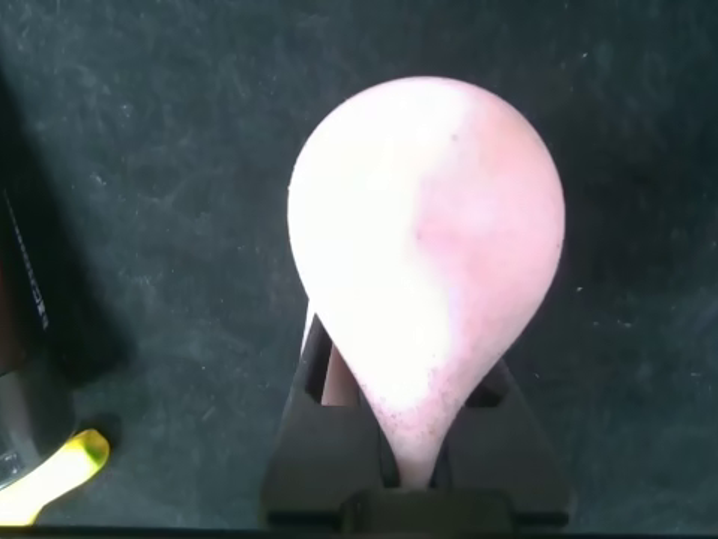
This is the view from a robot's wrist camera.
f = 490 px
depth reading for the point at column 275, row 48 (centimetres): 9.7
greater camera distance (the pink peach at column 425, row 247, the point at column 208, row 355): point at column 208, row 355
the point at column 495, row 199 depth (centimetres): 7.8
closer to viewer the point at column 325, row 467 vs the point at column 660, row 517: point at column 325, row 467
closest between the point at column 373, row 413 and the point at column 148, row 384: point at column 373, row 413
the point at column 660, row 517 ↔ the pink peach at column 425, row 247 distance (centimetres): 15.9
